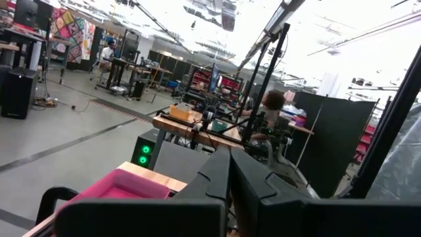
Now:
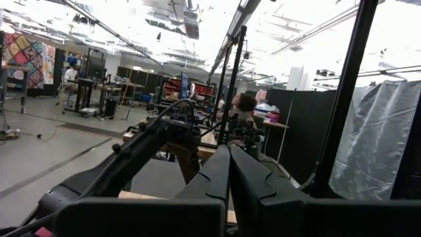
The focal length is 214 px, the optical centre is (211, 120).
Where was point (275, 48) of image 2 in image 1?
[311, 50]
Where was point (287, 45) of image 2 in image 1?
[325, 47]
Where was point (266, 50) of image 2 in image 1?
[301, 51]
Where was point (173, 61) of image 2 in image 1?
[203, 51]
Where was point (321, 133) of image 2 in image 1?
[348, 145]
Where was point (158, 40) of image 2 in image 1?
[192, 28]
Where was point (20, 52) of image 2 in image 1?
[64, 27]
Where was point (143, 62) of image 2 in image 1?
[174, 49]
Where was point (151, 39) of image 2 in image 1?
[185, 26]
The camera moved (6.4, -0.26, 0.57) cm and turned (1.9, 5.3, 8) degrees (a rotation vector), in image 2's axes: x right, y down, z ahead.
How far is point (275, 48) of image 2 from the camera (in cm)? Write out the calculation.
Same point in image 1: (311, 50)
Lens distortion: small
Corrected for the turn = (311, 50) rotated by (-1.9, -5.3, -8) degrees = (277, 49)
Disparity in x = 277 - 275 = 2 px, too small to triangulate
Depth by eye ≈ 492.7 cm
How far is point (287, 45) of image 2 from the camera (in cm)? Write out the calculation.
Same point in image 1: (325, 47)
Lens distortion: small
Corrected for the turn = (325, 47) rotated by (-1.9, -5.3, -8) degrees = (290, 45)
Disparity in x = 290 - 287 = 3 px, too small to triangulate
Depth by eye ≈ 478.5 cm
